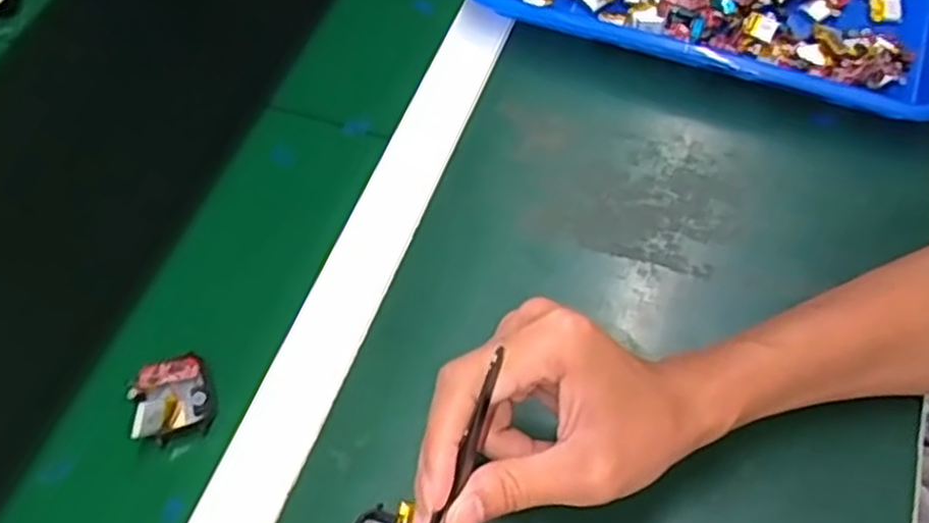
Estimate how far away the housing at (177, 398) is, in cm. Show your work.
Opposite edges: (165, 359), (165, 442)
True size: about 4.4 cm
Apparent size = 442 - 359 = 83 px
Focal length: about 800 px
Depth = focal length * true size / apparent size = 800 * 4.4 / 83 = 42.4 cm
